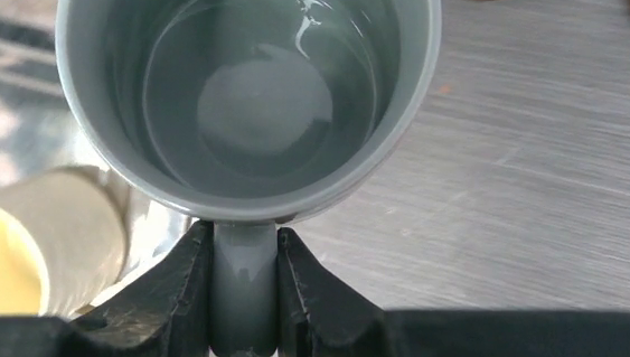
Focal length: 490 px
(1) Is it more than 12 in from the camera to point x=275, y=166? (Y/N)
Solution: N
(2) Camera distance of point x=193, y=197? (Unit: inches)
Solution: 4.2 in
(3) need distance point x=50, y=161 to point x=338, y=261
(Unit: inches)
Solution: 8.7 in
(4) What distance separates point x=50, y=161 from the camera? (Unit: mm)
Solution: 338 mm
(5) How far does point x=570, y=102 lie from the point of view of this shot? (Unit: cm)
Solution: 29.5 cm
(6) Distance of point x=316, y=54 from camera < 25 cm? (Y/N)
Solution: Y
